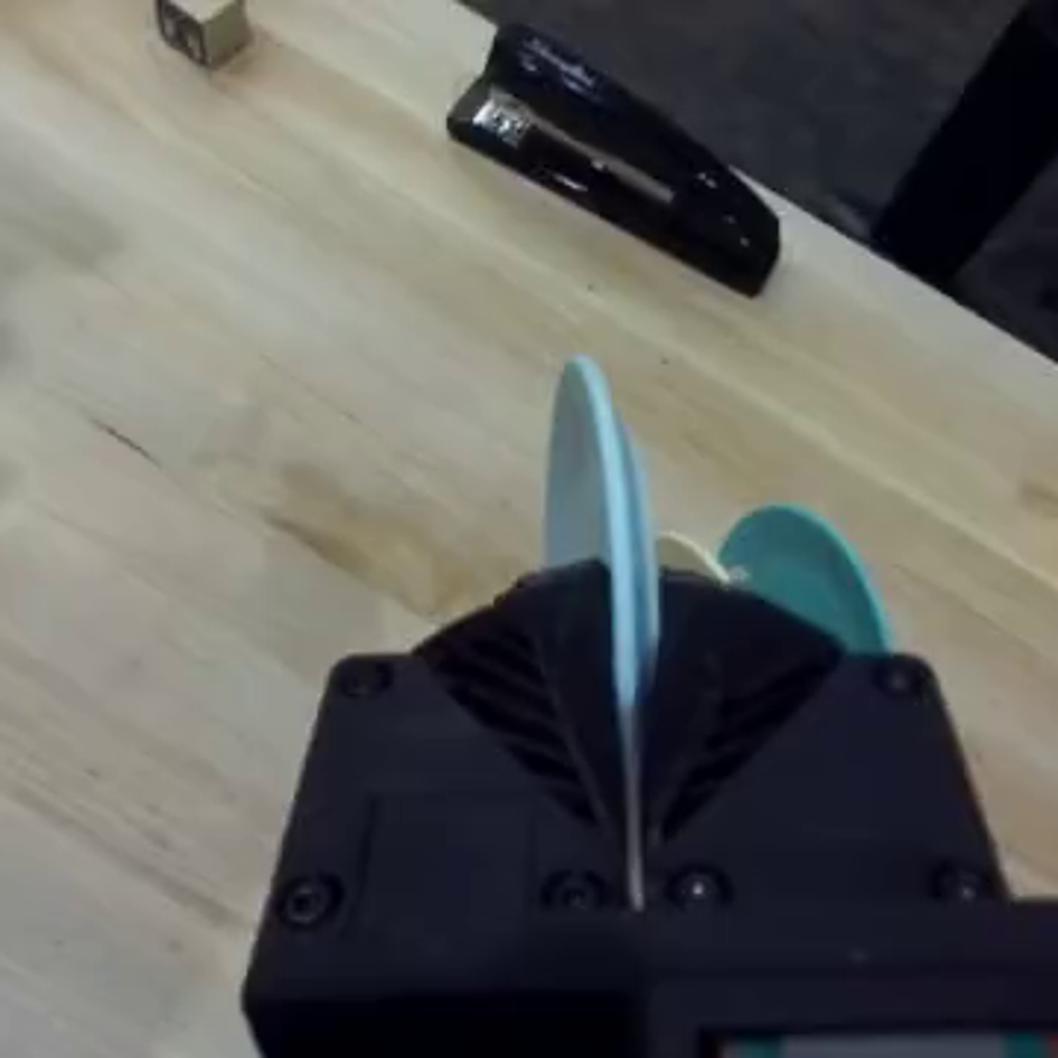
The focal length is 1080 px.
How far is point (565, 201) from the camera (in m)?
0.560
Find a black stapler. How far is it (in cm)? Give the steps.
Pixel: (542, 116)
Edge pixels: (599, 214), (654, 113)
Size in the image = √((654 - 599)² + (214 - 113)²) = 115 px
Real size ≈ 5.7 cm
Depth = focal length × real size / size in the image = 1080 × 5.7 / 115 = 53.5 cm
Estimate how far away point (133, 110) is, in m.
0.516
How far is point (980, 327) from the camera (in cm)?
59.9
